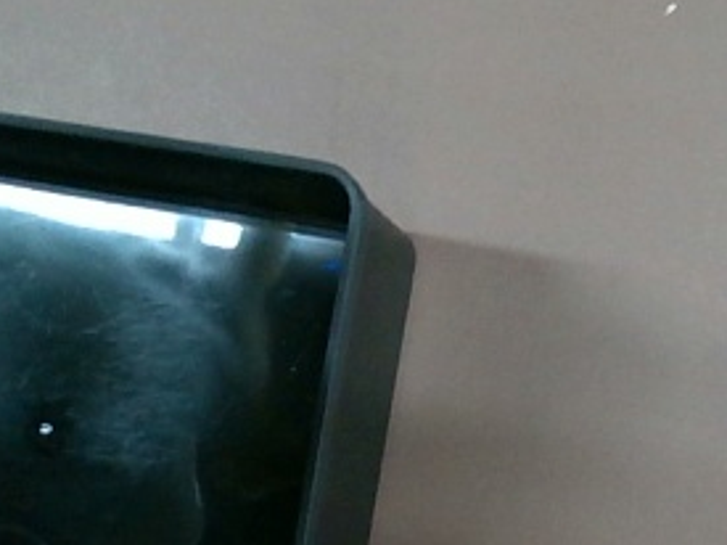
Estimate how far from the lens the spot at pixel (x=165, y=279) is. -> Roughly 43.7 cm.
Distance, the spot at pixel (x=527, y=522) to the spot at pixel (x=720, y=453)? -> It comes to 8.0 cm.
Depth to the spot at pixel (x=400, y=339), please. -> Depth: 40.6 cm.
